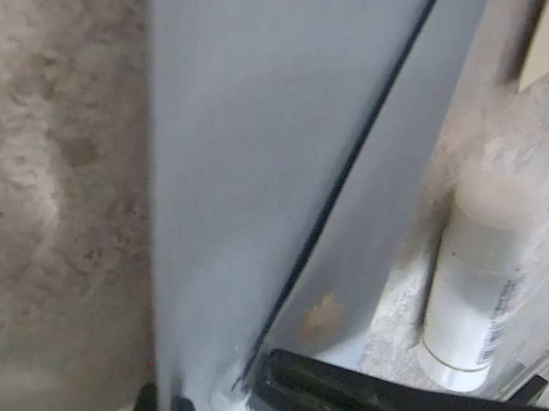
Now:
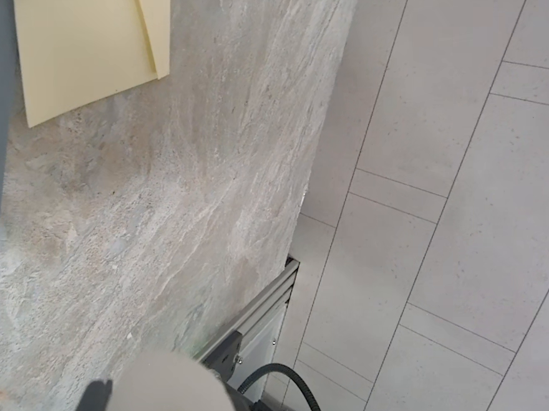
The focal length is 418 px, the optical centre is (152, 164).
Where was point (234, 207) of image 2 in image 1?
out of view
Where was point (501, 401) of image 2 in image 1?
out of view
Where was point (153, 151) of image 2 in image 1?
out of view
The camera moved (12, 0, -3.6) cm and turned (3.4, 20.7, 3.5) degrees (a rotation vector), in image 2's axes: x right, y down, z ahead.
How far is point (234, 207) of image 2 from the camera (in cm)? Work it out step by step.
In image 1: out of view, so can't triangulate
Depth by eye ≈ 44.2 cm
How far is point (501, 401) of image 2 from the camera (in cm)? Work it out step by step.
In image 1: out of view, so can't triangulate
Depth by eye ≈ 57.5 cm
